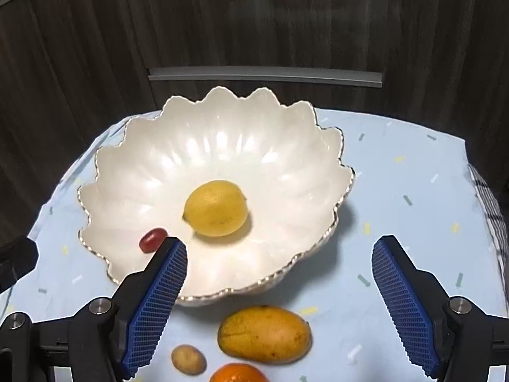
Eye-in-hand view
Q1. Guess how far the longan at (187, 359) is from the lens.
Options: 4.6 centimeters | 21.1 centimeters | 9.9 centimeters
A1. 21.1 centimeters

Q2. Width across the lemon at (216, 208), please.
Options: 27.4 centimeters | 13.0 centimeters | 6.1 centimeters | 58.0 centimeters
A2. 6.1 centimeters

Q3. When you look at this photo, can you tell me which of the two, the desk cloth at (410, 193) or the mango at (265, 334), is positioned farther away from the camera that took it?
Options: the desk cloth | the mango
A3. the desk cloth

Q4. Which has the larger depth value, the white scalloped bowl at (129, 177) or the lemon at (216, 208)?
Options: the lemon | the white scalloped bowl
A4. the white scalloped bowl

